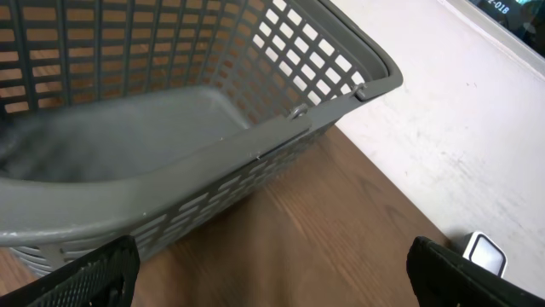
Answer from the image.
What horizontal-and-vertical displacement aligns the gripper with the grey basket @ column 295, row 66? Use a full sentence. To line the gripper up with the grey basket @ column 295, row 66, it should move 3.3 cm right and 0.5 cm up.
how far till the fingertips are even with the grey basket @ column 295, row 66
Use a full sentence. The approach depth from the fingertips to the grey basket @ column 295, row 66 is about 37.0 cm.
